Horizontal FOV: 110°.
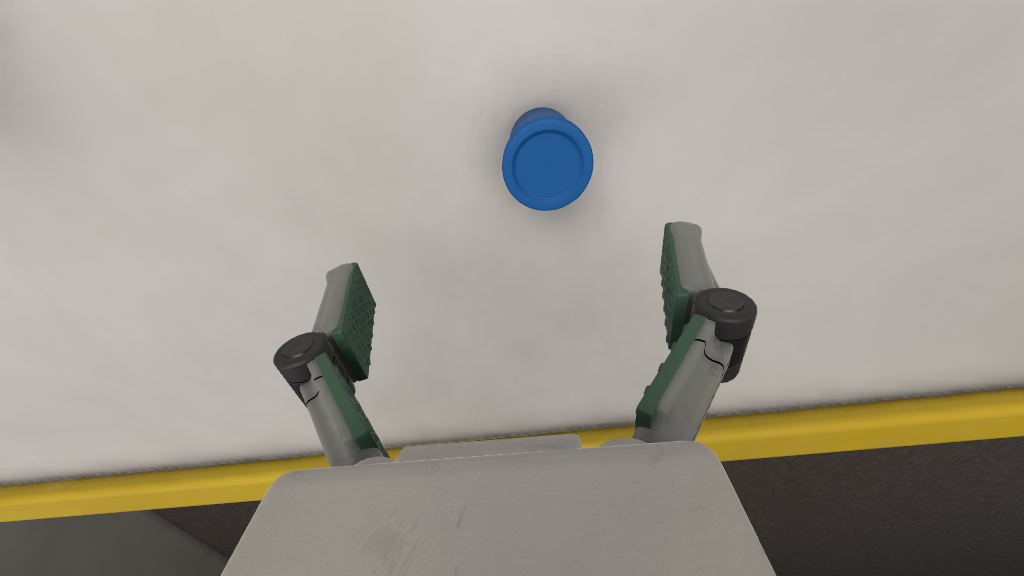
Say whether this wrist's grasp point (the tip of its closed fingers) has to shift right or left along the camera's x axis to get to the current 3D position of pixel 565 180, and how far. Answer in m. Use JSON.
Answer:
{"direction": "right", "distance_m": 0.030}

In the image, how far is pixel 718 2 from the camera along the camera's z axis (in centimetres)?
19.7

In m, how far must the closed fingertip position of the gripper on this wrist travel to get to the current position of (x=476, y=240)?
0.129

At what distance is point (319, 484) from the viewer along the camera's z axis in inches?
2.37

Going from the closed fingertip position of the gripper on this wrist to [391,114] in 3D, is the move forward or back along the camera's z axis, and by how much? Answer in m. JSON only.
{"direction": "forward", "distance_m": 0.072}

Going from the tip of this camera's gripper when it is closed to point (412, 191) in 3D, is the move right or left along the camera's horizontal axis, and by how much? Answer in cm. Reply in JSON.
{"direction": "left", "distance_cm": 7.1}

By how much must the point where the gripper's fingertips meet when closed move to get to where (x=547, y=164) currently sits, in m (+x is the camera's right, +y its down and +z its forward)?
(0.020, -0.057, 0.032)

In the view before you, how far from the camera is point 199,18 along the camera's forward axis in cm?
20.2

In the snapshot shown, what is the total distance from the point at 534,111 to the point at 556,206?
65 millimetres

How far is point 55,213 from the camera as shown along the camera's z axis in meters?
0.270

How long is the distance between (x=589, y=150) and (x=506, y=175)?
0.146 ft

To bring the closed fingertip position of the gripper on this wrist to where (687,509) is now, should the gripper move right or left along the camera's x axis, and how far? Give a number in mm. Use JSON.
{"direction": "right", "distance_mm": 25}

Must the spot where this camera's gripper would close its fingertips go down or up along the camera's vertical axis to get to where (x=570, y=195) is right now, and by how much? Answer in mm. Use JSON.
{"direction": "up", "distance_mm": 42}

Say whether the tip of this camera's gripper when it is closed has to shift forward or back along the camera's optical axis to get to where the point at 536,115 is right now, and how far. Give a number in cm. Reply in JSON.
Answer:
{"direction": "forward", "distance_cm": 4.9}

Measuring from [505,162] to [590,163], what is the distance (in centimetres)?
4.5

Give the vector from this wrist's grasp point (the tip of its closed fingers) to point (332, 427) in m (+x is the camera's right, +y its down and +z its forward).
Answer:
(-0.046, 0.045, -0.065)

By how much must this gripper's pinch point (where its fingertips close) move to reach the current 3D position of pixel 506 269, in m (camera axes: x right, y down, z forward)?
(-0.003, -0.007, 0.138)

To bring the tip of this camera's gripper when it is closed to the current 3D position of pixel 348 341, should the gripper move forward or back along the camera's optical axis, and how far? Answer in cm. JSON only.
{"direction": "back", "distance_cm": 3.7}

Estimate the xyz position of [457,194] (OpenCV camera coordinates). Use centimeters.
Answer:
(-3.9, -6.8, 26.0)

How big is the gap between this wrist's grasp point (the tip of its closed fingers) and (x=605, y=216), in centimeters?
13.9
